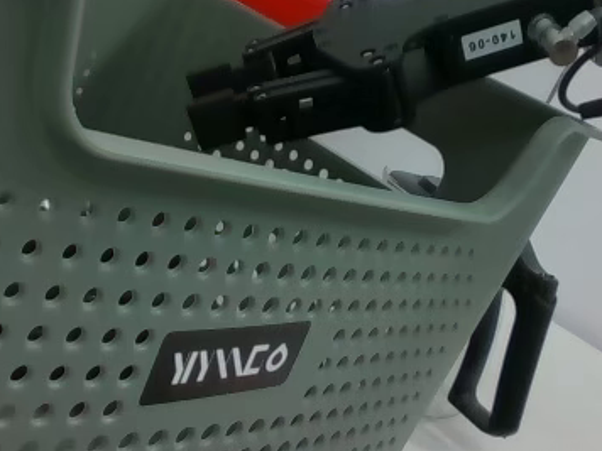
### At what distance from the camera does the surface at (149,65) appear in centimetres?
Roughly 51.8 cm.

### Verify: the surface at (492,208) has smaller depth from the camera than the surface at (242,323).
no

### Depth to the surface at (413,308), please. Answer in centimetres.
34.7 cm from the camera.

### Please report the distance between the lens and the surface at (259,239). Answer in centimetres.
Estimated at 25.7 cm.

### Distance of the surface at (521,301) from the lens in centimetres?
About 55.1 cm.

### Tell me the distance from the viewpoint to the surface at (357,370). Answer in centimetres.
The depth is 33.5 cm.

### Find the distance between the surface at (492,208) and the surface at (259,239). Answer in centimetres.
roughly 10.7 cm

